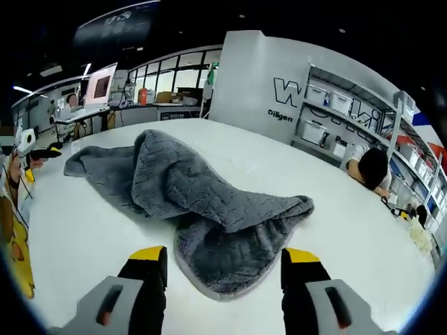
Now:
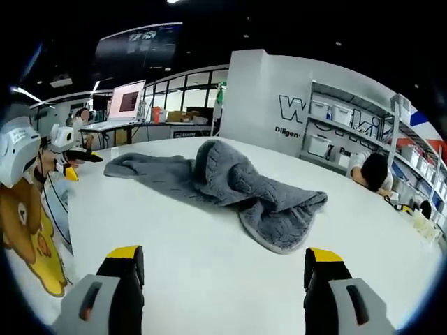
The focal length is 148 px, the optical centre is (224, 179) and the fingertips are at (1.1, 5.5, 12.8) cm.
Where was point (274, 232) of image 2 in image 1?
[215, 268]
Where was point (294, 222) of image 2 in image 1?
[254, 250]
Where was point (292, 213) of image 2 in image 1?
[256, 233]
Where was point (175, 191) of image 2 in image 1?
[112, 197]
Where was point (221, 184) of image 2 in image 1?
[148, 193]
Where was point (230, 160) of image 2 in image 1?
[165, 159]
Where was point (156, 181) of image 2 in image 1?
[98, 183]
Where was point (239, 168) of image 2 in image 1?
[178, 169]
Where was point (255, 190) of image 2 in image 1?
[193, 204]
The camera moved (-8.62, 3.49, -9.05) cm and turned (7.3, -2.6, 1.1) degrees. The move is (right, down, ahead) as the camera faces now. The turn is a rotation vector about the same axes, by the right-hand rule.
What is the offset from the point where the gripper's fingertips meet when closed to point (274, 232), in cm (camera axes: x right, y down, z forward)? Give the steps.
Match in image 1: (215, 268)
Lens distortion: too large to triangulate
Depth by eye ≈ 22.8 cm
Right of the camera ≈ 8.5 cm
Down from the camera ≈ 8.9 cm
Offset = (right, down, depth) − fingertips = (8.5, 8.9, 22.8) − (1.1, 5.5, 12.8) = (7.4, 3.4, 10.0) cm
Would closing now pinch that exact spot? no
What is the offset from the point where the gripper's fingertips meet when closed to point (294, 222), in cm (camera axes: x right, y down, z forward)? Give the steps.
Match in image 1: (254, 250)
Lens distortion: large, but it has little effect on this depth
Without the rotation = (254, 250) rotated by (-7.3, 2.6, -1.1) degrees = (265, 275)
Disparity in y = 275 − 222 = 53 px
Pixels from centre = 275 − 179 = 96 px
Depth = (focal length × move down − pixels from centre × move ahead) / disparity = (148 × 3.49 − 96 × (-9.05)) / 53 = (516.52 − (-868.8)) / 53 = 1385.32 / 53 = 26.1 cm
Right of the camera ≈ 13.9 cm
Down from the camera ≈ 8.7 cm
Offset = (right, down, depth) − fingertips = (13.9, 8.7, 26.1) − (1.1, 5.5, 12.8) = (12.8, 3.2, 13.3) cm
Would closing now pinch that exact spot? no
